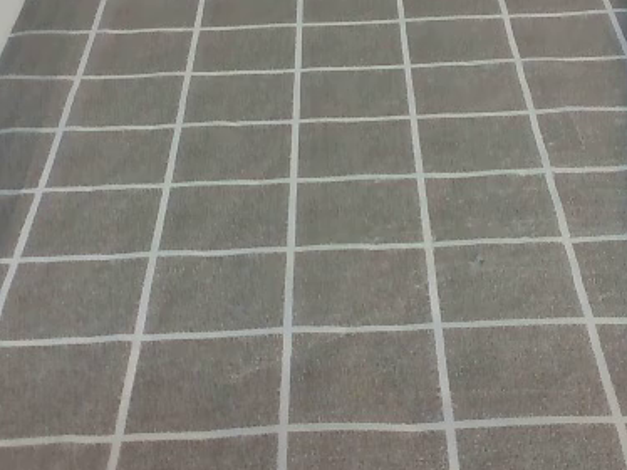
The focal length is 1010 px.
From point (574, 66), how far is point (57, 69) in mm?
242

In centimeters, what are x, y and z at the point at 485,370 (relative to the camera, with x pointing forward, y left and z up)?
(33.1, -5.6, -4.4)

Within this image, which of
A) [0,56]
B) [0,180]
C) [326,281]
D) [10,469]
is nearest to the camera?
[10,469]

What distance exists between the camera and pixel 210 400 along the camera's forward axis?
32.9 centimetres

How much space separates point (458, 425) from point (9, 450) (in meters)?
0.139

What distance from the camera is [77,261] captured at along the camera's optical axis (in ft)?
1.256

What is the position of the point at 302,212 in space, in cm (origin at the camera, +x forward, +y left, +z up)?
(39.5, 0.4, 0.9)

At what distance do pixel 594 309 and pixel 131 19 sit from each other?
0.945 ft

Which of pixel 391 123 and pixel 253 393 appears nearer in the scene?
pixel 253 393

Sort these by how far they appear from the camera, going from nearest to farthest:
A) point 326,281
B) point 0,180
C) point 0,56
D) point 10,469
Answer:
1. point 10,469
2. point 326,281
3. point 0,180
4. point 0,56

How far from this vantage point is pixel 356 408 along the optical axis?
322mm

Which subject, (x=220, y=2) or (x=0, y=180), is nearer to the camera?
(x=0, y=180)

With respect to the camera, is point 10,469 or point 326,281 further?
point 326,281

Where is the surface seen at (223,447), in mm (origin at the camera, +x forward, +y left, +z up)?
(315, 28, -65)

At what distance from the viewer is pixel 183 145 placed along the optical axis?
0.433m

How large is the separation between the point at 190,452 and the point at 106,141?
0.172 m

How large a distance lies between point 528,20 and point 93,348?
0.894 ft

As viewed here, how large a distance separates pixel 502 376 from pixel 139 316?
127mm

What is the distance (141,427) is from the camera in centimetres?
32.3

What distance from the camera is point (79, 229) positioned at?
39.7cm

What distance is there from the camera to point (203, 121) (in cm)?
44.6

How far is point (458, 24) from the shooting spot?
49.5 cm

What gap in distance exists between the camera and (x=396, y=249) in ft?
1.235
